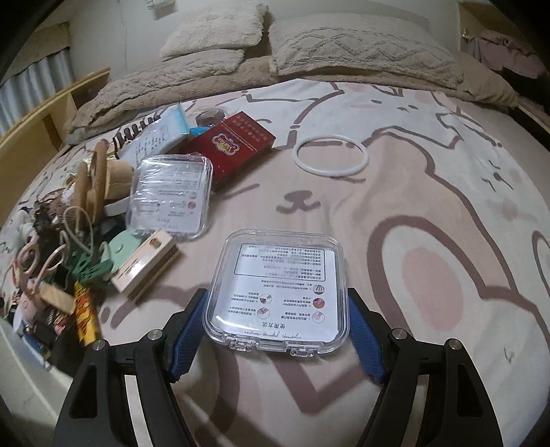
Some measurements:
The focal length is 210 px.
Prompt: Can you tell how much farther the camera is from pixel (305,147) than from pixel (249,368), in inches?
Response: 5.2 inches.

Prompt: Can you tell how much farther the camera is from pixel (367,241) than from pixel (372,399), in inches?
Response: 2.4 inches.

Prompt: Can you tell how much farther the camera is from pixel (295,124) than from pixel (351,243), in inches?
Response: 5.2 inches.

